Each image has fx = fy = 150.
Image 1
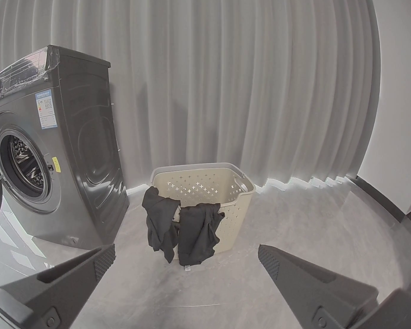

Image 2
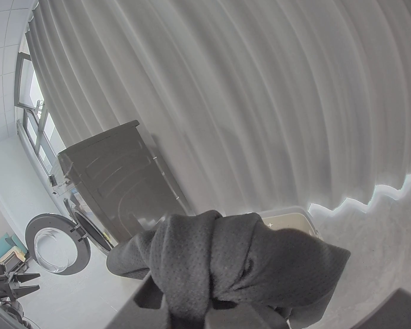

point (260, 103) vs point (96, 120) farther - Point (96, 120).
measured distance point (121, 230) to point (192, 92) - 71 cm.
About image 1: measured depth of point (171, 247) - 45 cm.
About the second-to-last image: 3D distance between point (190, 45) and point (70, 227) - 106 cm.
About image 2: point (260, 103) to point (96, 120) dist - 110 cm.
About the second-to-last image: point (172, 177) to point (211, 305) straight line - 55 cm.
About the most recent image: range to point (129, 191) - 57 cm.
